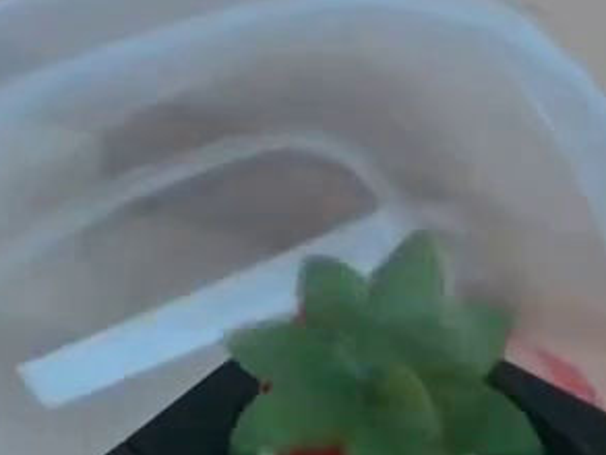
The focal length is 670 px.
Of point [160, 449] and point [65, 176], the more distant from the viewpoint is point [65, 176].
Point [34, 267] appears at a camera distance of 140 millimeters.
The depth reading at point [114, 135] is 132 millimeters.
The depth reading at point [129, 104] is 130 millimeters.
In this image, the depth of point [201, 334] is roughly 149 millimeters.
